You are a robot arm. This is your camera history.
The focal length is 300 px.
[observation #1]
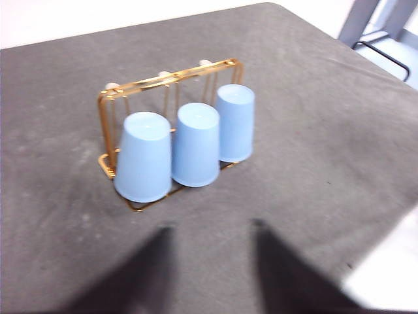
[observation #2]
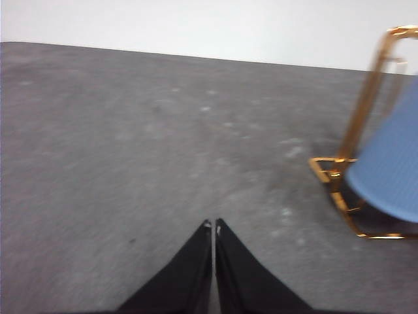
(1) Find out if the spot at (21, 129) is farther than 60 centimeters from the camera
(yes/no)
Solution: No.
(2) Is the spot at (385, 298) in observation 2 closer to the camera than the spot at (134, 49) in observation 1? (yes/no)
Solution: Yes.
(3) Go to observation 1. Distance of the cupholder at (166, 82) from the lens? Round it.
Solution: 40 centimeters.
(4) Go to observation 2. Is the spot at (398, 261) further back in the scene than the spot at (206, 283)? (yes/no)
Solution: Yes.
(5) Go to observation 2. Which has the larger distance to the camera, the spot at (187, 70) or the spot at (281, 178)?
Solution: The spot at (187, 70).
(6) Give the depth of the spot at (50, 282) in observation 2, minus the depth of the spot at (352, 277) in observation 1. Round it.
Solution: -23 centimeters.
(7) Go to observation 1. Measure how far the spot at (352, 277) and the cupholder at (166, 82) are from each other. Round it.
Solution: 39 centimeters.
